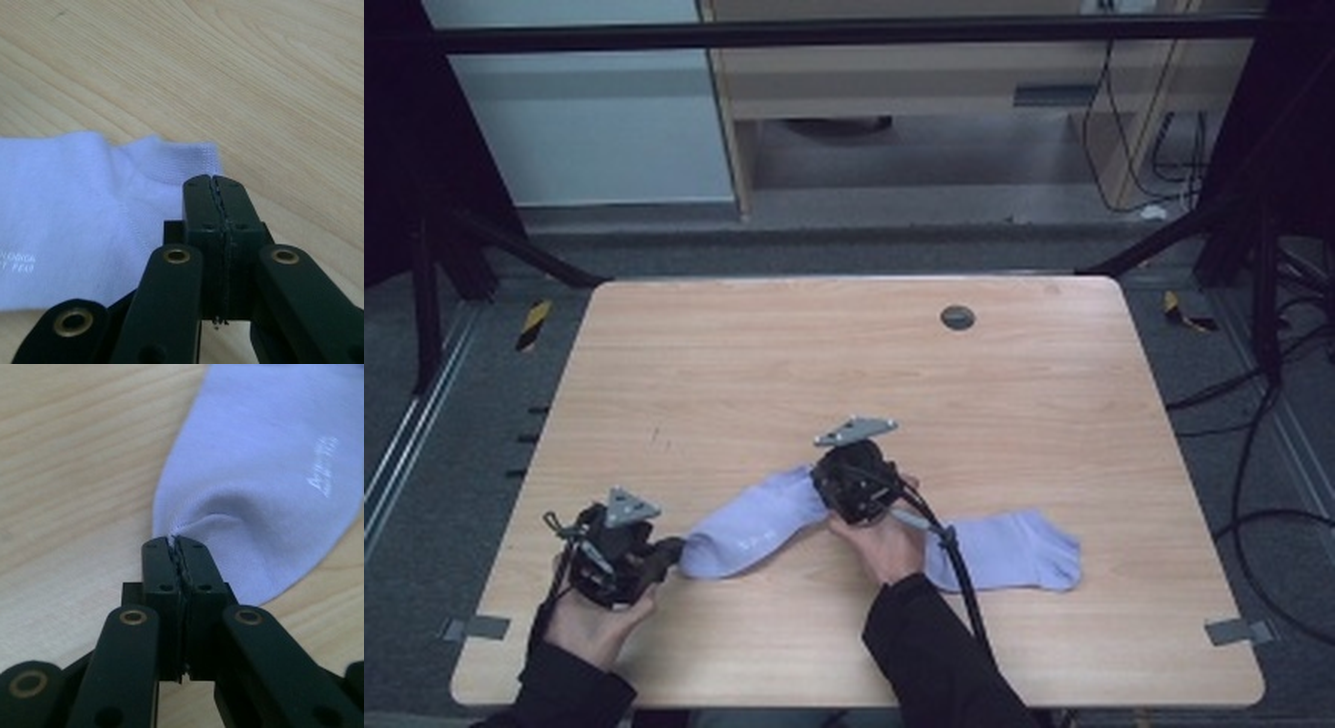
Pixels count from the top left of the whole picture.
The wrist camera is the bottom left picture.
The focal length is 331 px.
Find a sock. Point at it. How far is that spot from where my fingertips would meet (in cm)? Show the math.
Where the fingertips would meet: pixel (166, 567), depth ≈ 11.4 cm
Sock: pixel (272, 461), depth ≈ 14.6 cm
Ahead = object depth - fingertip depth = 14.6 - 11.4 = 3.2 cm
Right of the fingertips ≈ 5.0 cm
Down from the fingertips ≈ -4.5 cm
Straight-line distance = sqrt(ahead^2 + right^2 + down^2) = sqrt(3.2^2 + 5.0^2 + (-4.5)^2) = 7.4 cm
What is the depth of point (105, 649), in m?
0.062
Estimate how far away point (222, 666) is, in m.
0.075
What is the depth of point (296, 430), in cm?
16.0
